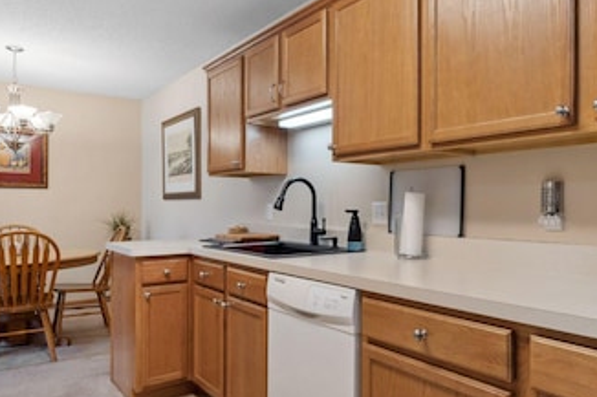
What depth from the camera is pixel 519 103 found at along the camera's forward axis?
4.69 feet

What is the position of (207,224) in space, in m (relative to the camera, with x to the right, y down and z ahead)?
(-0.72, 0.22, 4.29)

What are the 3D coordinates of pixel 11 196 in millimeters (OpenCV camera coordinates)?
(-2742, -7, 5289)

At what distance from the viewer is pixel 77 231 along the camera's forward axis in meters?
5.56

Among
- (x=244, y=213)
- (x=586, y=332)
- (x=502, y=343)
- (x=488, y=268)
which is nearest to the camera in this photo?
(x=586, y=332)

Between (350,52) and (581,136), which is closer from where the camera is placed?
(581,136)

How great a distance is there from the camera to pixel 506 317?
3.56 feet

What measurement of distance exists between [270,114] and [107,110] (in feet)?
11.8

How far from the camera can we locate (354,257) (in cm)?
217

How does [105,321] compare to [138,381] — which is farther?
[105,321]

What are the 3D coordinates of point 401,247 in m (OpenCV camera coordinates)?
(0.46, 0.21, 2.06)

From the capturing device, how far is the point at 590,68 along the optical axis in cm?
125

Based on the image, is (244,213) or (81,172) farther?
(81,172)

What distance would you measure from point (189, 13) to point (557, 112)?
102 inches

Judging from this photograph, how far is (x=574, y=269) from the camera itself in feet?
4.90

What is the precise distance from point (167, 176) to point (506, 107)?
409 cm

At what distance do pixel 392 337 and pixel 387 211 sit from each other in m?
1.00

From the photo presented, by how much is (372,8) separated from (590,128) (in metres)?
1.06

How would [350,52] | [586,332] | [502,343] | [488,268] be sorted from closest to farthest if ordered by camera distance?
[586,332] → [502,343] → [488,268] → [350,52]

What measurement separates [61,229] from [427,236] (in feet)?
14.8

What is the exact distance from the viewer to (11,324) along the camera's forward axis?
13.5 feet

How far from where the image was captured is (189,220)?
468 cm

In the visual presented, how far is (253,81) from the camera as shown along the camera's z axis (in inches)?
114
